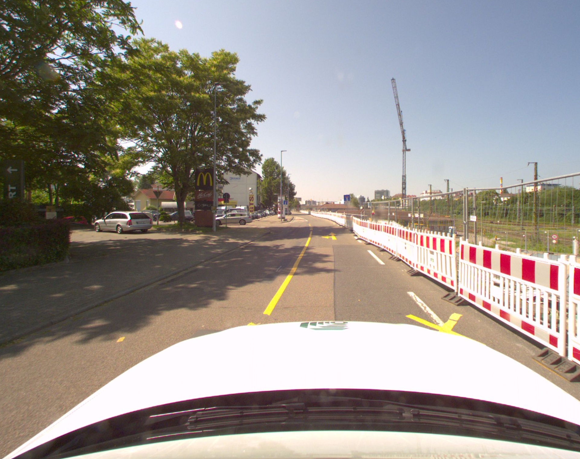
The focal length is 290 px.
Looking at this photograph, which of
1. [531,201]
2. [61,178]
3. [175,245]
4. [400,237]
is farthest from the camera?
[175,245]

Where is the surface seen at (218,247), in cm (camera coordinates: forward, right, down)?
(1344, -304, 73)

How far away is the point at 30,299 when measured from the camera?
561 centimetres

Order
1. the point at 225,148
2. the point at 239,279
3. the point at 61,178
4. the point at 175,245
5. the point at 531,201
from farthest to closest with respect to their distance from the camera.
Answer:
1. the point at 225,148
2. the point at 175,245
3. the point at 61,178
4. the point at 239,279
5. the point at 531,201

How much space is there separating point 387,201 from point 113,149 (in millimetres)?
11163

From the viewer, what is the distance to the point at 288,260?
31.1 ft

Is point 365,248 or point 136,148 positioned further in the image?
point 136,148

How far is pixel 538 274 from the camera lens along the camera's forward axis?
3019 millimetres

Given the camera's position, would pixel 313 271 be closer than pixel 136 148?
Yes

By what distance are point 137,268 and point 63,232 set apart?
246 cm

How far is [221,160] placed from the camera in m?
25.0

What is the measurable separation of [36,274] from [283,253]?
677 centimetres

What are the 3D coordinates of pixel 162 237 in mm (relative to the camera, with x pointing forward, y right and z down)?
(16993, -6833, 404)

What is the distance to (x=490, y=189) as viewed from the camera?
4.53 metres

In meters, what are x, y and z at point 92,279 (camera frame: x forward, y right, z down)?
(7.20, -4.38, 1.08)

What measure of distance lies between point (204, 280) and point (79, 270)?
343 centimetres

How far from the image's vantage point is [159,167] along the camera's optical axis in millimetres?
20831

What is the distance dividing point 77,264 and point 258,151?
61.2 feet

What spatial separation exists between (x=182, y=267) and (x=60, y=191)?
21350mm

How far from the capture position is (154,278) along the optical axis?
7.38 meters

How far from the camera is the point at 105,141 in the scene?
11.1m

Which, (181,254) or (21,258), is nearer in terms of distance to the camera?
(21,258)

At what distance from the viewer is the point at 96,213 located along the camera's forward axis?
2542 centimetres
